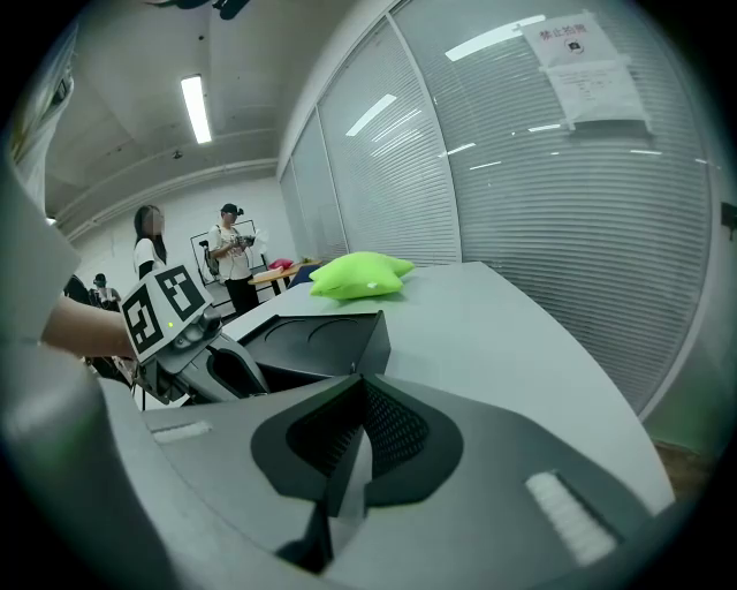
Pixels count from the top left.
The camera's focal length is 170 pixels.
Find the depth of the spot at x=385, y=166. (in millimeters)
921
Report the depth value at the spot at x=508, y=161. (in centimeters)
45.2
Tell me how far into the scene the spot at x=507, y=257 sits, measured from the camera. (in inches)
23.8
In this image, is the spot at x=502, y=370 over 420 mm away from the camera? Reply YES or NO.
NO
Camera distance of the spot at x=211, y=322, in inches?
6.2
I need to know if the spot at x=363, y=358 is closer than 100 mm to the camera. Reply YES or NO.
NO
